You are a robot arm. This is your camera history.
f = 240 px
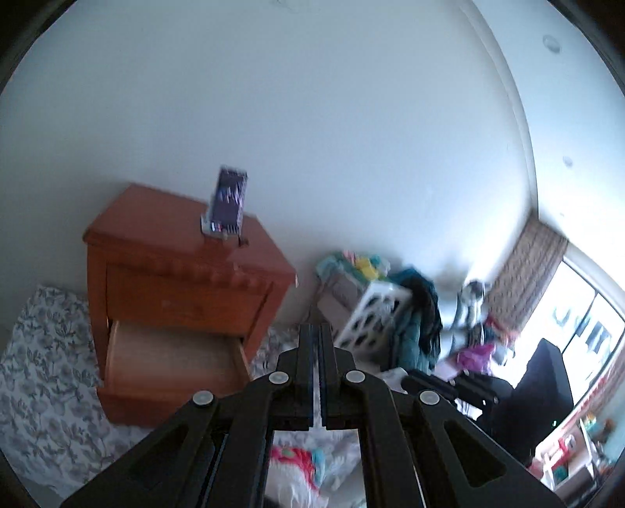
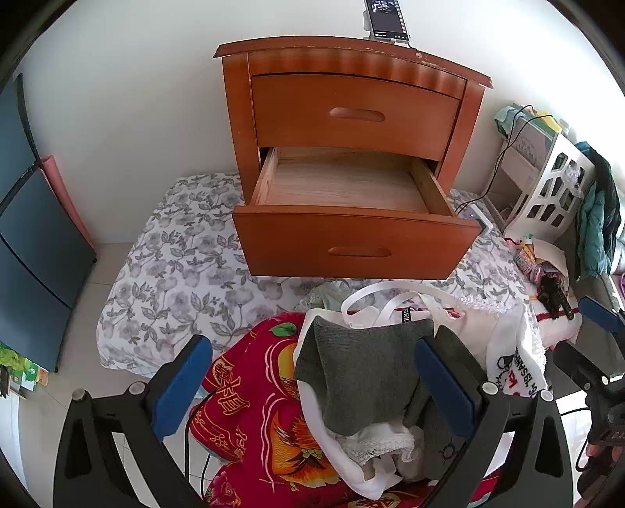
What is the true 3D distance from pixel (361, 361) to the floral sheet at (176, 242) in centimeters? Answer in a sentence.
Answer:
The vector from pixel (361, 361) to the floral sheet at (176, 242) has a length of 66.8 cm.
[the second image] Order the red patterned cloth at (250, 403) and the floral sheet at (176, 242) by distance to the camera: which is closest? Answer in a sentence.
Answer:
When the red patterned cloth at (250, 403) and the floral sheet at (176, 242) are compared by distance to the camera, the closer is the red patterned cloth.
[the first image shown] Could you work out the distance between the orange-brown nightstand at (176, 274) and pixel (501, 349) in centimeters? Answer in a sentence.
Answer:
A string stretched from the orange-brown nightstand at (176, 274) to pixel (501, 349) would measure 331.7 cm.
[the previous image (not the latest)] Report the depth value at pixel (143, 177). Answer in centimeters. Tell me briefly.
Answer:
The camera's distance to pixel (143, 177) comes out to 58.8 cm.
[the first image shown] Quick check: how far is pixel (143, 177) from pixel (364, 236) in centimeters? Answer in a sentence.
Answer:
A string stretched from pixel (143, 177) to pixel (364, 236) would measure 97.7 cm.
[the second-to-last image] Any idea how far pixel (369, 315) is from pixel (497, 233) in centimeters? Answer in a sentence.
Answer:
Measured point to point, pixel (369, 315) and pixel (497, 233) are 212.8 cm apart.
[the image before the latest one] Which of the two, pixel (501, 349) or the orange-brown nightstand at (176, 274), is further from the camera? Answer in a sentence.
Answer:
Depth comparison of pixel (501, 349) and the orange-brown nightstand at (176, 274): the farther is pixel (501, 349).
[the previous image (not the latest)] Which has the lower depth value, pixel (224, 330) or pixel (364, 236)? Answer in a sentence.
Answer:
From the camera's viewpoint, the closer of pixel (224, 330) and pixel (364, 236) is pixel (224, 330).
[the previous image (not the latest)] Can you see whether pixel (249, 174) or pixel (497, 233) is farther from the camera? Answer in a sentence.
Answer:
Comparing how far pixel (249, 174) and pixel (497, 233) are from the camera, the farther is pixel (497, 233).
